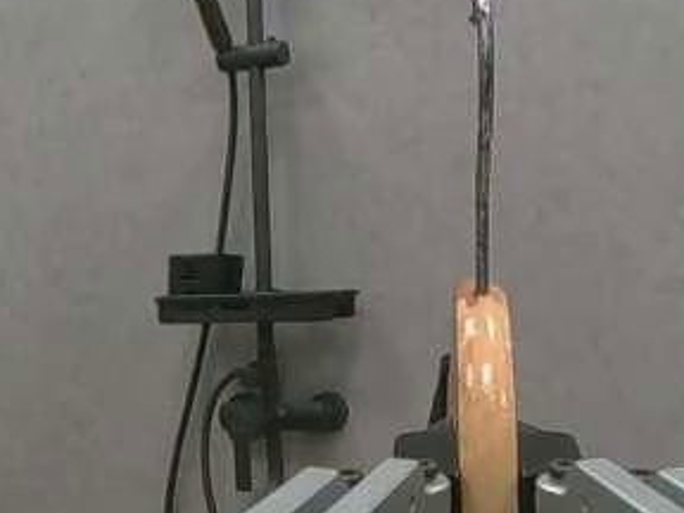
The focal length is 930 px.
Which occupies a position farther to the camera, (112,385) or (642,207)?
(112,385)

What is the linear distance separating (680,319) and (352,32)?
1.997ft

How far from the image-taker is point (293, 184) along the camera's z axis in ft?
4.545

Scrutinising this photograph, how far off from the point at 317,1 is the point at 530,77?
13.58 inches

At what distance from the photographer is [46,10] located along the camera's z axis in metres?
1.572

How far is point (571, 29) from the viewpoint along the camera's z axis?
1.205 metres

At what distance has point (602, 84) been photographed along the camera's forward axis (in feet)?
3.902

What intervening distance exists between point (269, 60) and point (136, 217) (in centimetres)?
35.3

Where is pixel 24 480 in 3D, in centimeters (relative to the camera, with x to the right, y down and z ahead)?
(-52.1, 37.2, 160.8)

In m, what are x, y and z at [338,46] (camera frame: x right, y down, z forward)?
(-0.003, -0.305, 1.350)

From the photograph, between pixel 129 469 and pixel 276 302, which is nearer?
pixel 276 302

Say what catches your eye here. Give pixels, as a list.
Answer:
- wooden hanger (488,409)

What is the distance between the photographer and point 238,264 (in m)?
1.357

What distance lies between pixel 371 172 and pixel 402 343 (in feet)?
0.810

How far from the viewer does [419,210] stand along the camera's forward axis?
4.272 feet

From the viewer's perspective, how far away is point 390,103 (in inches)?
51.83

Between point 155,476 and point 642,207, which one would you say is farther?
point 155,476

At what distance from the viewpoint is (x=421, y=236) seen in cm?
130.1
